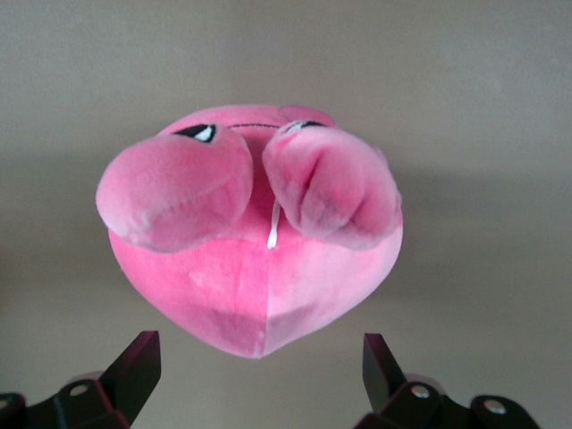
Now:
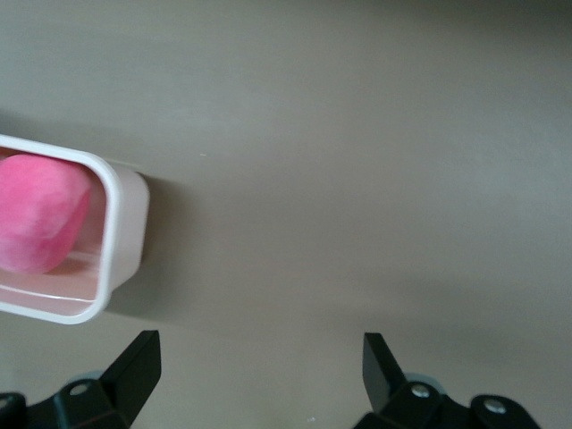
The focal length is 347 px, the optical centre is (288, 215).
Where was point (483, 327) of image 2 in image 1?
[503, 371]
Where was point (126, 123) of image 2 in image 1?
out of view
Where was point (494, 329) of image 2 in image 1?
[522, 371]
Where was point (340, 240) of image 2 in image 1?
hidden
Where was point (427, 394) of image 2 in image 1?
on the gripper
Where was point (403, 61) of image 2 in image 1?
out of view
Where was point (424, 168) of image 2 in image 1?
[390, 120]
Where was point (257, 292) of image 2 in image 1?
hidden
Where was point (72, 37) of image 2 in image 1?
out of view
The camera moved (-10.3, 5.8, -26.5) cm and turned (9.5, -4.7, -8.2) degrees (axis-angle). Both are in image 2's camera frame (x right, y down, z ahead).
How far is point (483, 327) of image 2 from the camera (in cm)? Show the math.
Match in image 1: (503, 371)
Lens distortion: small
Without the rotation = (503, 371) rotated by (-9.5, 4.7, 8.2) degrees = (537, 496)
Disparity in y = 496 - 327 = 169 px
Pixels from centre = 496 - 215 = 281 px
Depth = (focal length * move down - pixels from centre * move ahead) / disparity = (347 * 5.8 - 281 * (-26.5)) / 169 = (2012.6 - (-7446.5)) / 169 = 9459.1 / 169 = 56.0 cm
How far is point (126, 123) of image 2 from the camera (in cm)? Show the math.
Match in image 1: out of view, so can't triangulate
Depth by eye: about 56.9 cm
